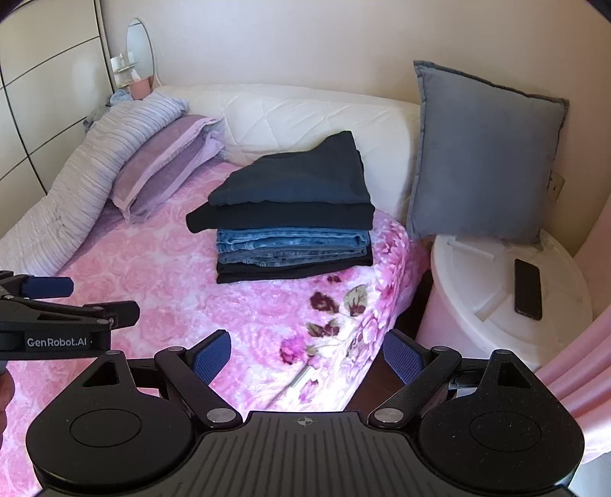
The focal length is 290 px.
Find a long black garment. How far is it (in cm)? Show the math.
Pixel: (230, 273)
Edges: (217, 276), (372, 256)
Span in pixels = sqrt((372 - 217)^2 + (276 - 256)^2) = 156 px
Actual span: about 35.2 cm
Distance from the camera = focal length * actual span / span in pixels = 290 * 35.2 / 156 = 65.4 cm
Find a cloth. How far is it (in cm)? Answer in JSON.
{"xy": [327, 173], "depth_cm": 60.0}
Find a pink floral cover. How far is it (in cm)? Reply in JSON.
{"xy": [329, 323], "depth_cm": 55.8}
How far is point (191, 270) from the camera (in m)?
0.659
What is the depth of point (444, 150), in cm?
55.5
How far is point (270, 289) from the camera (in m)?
0.609
